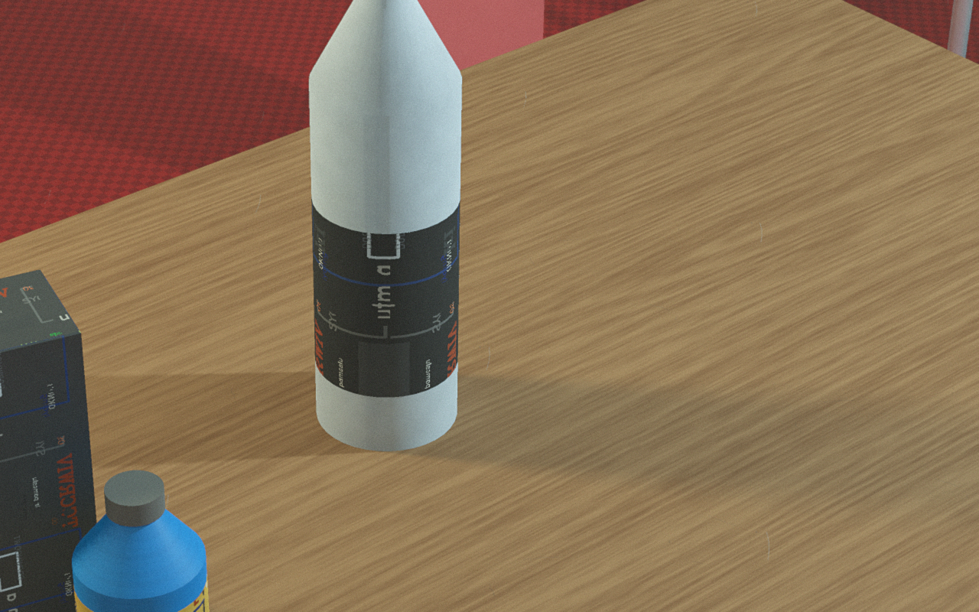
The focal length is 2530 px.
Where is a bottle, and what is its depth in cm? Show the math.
Position in the image: (139, 554)
Endpoints: (80, 541), (202, 541)
Apparent size = 202 − 80 = 122 px
Physical size ≈ 6.1 cm
Depth = focal length × physical size ÷ apparent size = 2530 × 6.1 ÷ 122 = 126.5 cm
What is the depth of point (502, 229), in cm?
176.7
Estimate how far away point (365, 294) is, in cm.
148.4
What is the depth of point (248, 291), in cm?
169.2
